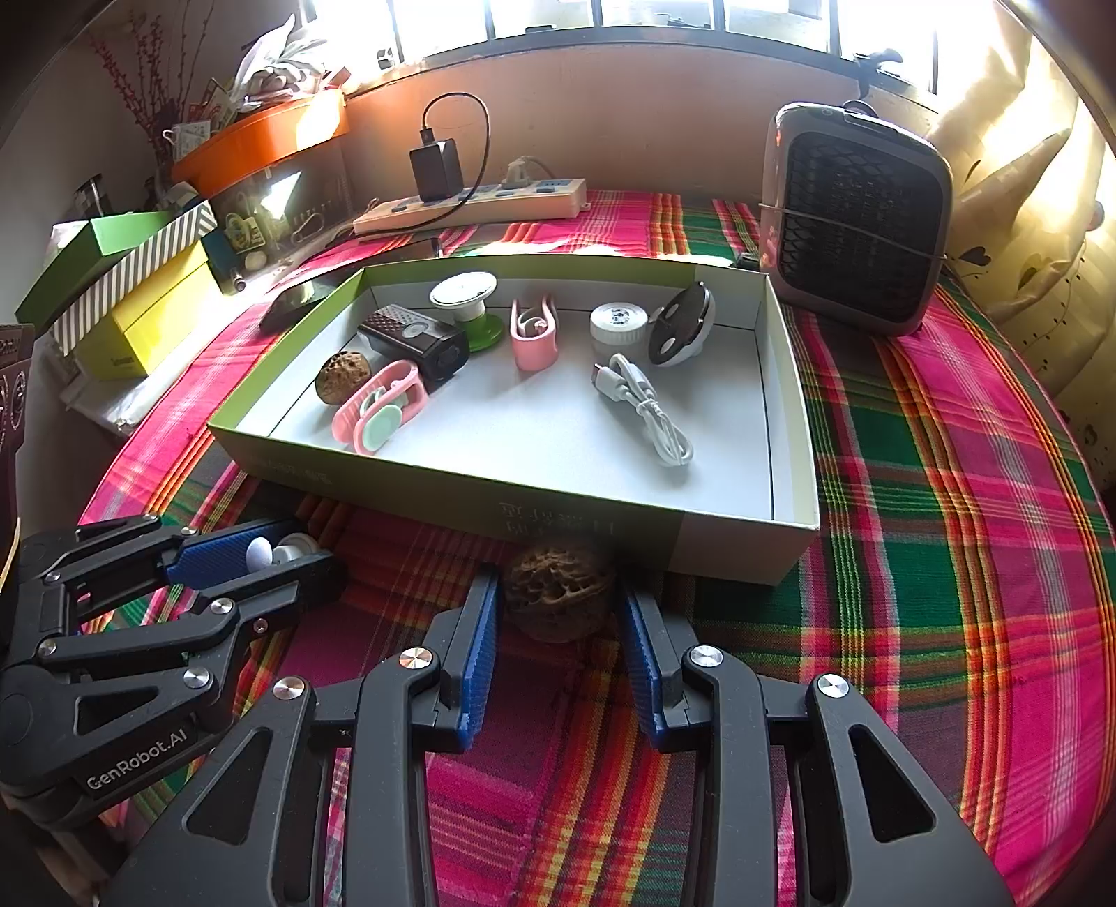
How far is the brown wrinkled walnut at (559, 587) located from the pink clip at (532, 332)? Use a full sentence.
The real-world distance between the brown wrinkled walnut at (559, 587) and the pink clip at (532, 332) is approximately 5.3 inches.

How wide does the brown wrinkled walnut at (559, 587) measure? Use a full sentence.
The breadth of the brown wrinkled walnut at (559, 587) is about 1.1 inches.

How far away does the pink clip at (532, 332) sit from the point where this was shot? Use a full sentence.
In this image, the depth of the pink clip at (532, 332) is roughly 7.8 inches.

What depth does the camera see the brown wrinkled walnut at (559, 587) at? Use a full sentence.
In this image, the depth of the brown wrinkled walnut at (559, 587) is roughly 4.1 inches.

